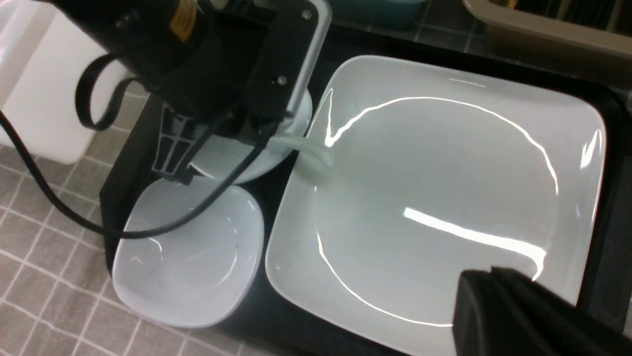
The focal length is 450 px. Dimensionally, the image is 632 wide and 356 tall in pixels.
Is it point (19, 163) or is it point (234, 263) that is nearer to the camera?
point (234, 263)

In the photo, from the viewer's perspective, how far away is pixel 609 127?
0.37 metres

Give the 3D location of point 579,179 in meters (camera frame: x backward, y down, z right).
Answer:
(-0.362, -0.005, 0.205)

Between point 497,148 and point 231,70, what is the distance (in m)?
0.23

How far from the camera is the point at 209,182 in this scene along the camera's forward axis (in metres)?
0.40

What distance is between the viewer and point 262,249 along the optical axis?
39.3 centimetres

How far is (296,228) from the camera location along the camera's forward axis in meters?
0.39

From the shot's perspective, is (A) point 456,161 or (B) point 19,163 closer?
(A) point 456,161

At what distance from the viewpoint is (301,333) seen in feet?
1.22

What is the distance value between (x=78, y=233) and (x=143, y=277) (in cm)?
9.8

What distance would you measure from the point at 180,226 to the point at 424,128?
23.6 centimetres

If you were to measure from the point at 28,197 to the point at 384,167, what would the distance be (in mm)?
360

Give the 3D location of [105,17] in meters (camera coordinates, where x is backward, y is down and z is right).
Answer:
(-0.224, -0.084, -0.109)

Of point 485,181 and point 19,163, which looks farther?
point 19,163

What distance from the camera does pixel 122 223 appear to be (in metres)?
0.41

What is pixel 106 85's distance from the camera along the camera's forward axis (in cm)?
44.8

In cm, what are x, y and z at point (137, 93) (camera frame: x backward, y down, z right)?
(-46.6, -9.6, -19.4)

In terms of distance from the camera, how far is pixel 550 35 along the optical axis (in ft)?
1.06

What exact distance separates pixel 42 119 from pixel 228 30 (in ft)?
0.73

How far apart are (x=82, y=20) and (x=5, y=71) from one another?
0.15 metres

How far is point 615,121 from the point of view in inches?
14.58
